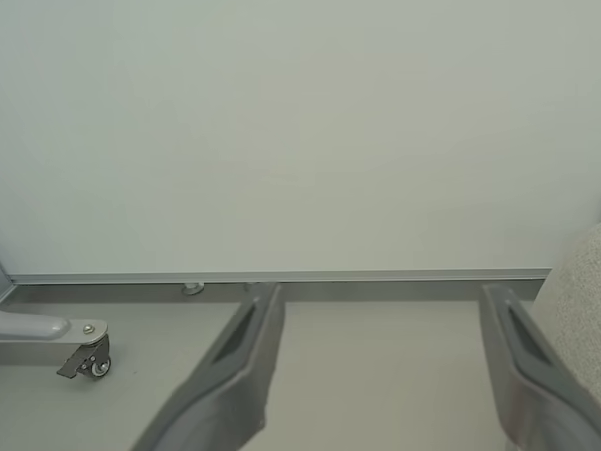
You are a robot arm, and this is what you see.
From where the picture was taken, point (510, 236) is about 0.670 m away.
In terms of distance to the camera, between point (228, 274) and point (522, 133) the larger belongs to point (228, 274).
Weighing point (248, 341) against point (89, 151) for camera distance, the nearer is point (248, 341).
